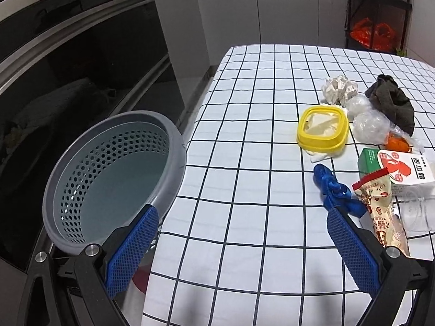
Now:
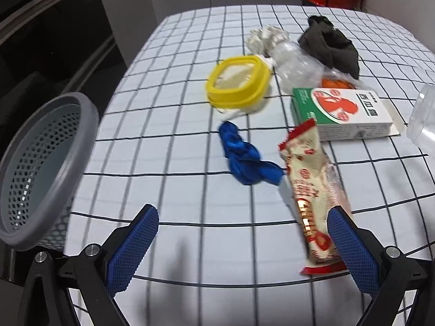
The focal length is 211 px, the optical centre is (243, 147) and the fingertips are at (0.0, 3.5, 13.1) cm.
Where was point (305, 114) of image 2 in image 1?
[376, 165]
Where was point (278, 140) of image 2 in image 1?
[353, 181]
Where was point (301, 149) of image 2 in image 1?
[377, 191]
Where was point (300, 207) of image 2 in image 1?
[380, 237]
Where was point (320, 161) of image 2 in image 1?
[389, 201]
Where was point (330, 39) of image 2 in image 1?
[394, 97]
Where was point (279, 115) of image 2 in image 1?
[355, 160]
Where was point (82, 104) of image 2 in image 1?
[167, 126]
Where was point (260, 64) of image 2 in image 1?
[343, 117]
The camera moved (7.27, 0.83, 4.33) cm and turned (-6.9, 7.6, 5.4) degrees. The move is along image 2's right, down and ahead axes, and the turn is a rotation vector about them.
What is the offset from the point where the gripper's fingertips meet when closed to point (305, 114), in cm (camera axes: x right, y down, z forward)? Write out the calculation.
Same point in image 1: (376, 165)
Lens distortion: too large to triangulate
Depth: about 17.7 cm
Right of the camera: about 5.4 cm
Down from the camera: about -2.9 cm
From the fingertips = (right, down, depth) - fingertips = (5.4, -2.9, 17.7) - (0.0, 3.5, 13.1) = (5.4, -6.4, 4.6) cm
Between the fingers? no
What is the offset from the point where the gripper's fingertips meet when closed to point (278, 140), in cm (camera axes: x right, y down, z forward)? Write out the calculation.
Same point in image 1: (353, 181)
Lens distortion: too large to triangulate
Depth: about 19.7 cm
Right of the camera = (x - centre x) * depth / focal length = (278 - 243) * 19.7 / 211 = 3.3 cm
Down from the camera = (y - centre y) * depth / focal length = (140 - 147) * 19.7 / 211 = -0.7 cm
From the fingertips = (right, down, depth) - fingertips = (3.3, -0.7, 19.7) - (0.0, 3.5, 13.1) = (3.3, -4.2, 6.6) cm
Between the fingers? no
